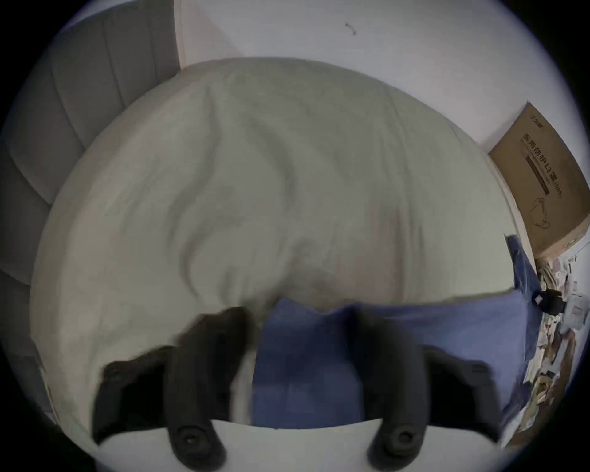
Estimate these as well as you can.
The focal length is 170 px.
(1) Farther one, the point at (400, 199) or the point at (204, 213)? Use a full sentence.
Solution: When the point at (400, 199) and the point at (204, 213) are compared by camera distance, the farther is the point at (400, 199).
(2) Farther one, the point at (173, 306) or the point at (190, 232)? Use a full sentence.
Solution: When the point at (173, 306) and the point at (190, 232) are compared by camera distance, the farther is the point at (190, 232).
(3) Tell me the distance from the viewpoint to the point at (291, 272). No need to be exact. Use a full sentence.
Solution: From the lens, the point at (291, 272) is about 4 inches away.
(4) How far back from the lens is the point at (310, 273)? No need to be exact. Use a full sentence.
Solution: The estimated depth of the point at (310, 273) from the camera is 4 inches.
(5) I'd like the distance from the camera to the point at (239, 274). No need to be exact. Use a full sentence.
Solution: Measured from the camera, the point at (239, 274) is 4 inches away.
